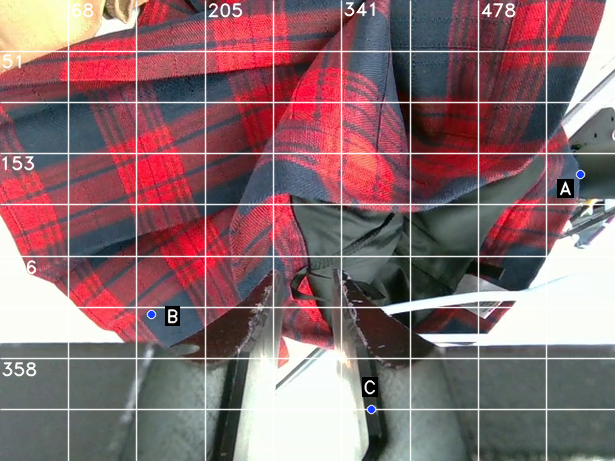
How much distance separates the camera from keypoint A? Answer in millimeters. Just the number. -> 409
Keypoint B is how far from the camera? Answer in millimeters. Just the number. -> 238
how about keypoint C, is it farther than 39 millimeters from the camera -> yes
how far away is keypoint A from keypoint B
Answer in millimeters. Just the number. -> 442
